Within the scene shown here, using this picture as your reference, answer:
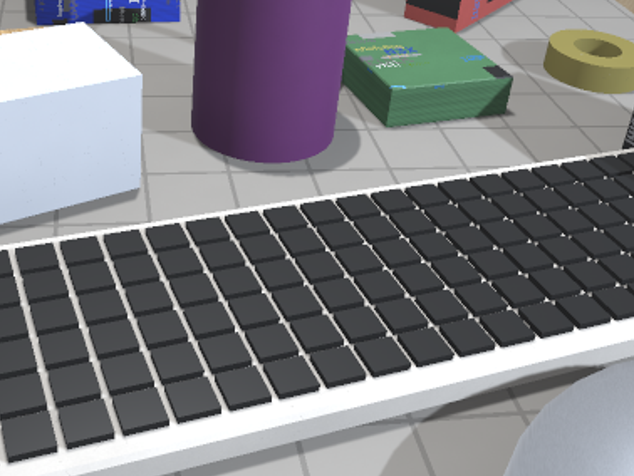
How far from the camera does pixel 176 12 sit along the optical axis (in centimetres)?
64.1

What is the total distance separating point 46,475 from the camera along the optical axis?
11.85 inches

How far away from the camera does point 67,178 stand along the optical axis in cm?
43.5

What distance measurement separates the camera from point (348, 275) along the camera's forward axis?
1.326 feet

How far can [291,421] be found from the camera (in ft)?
1.098

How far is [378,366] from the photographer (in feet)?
1.169

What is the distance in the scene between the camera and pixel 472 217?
448 mm

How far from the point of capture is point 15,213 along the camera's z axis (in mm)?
429

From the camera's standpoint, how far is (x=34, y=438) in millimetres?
308
